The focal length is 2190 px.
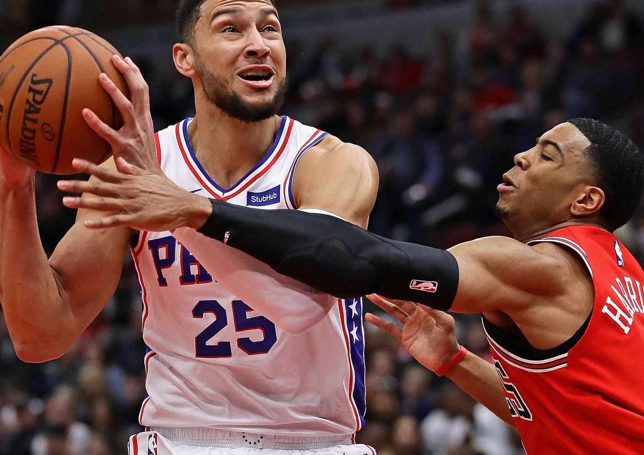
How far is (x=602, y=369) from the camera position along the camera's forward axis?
23.9ft

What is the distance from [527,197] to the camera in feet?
26.1

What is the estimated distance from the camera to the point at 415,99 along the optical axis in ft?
95.5

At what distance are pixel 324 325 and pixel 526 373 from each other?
83cm

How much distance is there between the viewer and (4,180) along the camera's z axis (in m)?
7.42

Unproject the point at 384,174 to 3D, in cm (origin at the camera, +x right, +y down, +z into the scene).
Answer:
(72, -60, 2492)

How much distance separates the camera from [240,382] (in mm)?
7786

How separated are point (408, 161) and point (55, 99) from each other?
18.5m

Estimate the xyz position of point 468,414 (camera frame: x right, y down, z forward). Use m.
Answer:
(1.21, 1.55, 18.02)

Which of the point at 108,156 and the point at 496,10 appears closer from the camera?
the point at 108,156

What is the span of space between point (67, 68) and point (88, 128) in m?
0.27

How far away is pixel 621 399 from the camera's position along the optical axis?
23.8 ft

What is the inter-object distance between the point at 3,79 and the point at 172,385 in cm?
148

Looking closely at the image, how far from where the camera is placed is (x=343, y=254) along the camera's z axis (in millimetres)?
6894

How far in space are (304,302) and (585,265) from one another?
3.51 feet

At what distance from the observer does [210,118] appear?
8380 millimetres

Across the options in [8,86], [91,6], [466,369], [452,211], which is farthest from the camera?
[91,6]

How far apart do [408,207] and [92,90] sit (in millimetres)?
17096

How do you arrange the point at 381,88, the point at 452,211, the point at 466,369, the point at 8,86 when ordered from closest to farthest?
1. the point at 8,86
2. the point at 466,369
3. the point at 452,211
4. the point at 381,88

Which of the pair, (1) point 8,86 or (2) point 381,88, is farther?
(2) point 381,88

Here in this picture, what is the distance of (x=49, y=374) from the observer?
1026 inches

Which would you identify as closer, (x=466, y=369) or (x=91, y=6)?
(x=466, y=369)

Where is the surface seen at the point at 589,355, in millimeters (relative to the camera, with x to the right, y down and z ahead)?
(896, 429, 7312)
